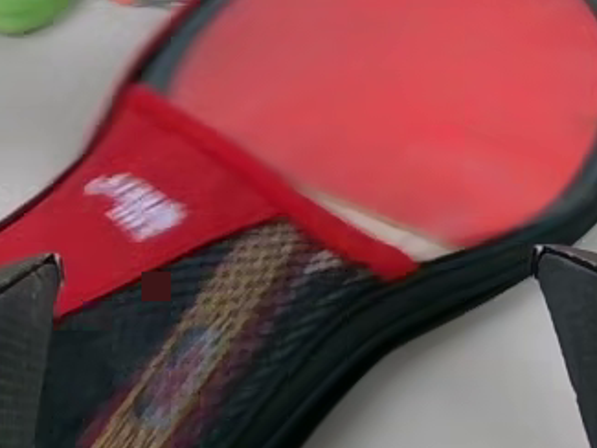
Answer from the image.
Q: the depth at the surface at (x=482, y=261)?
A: 24.2cm
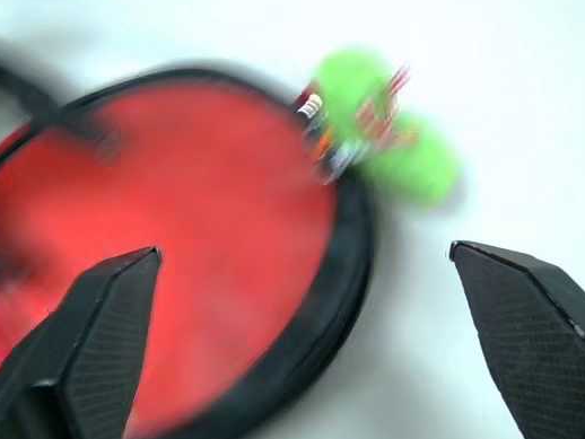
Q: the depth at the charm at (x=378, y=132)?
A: 19.2cm
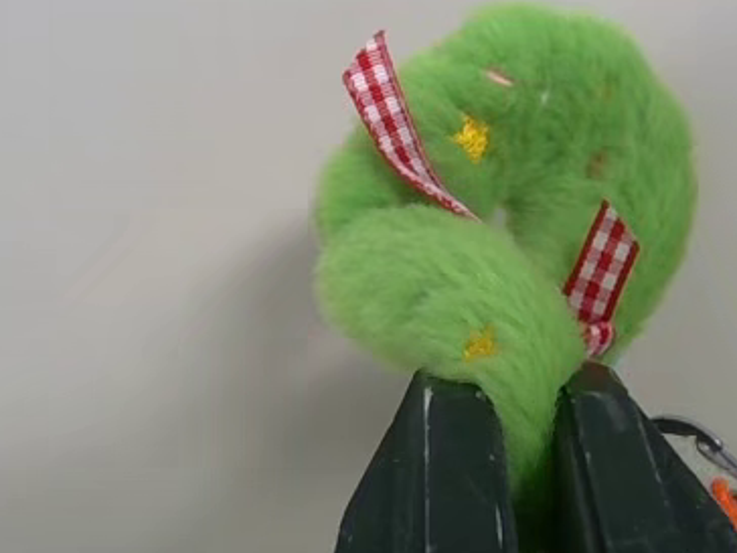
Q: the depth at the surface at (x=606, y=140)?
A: 11.7cm
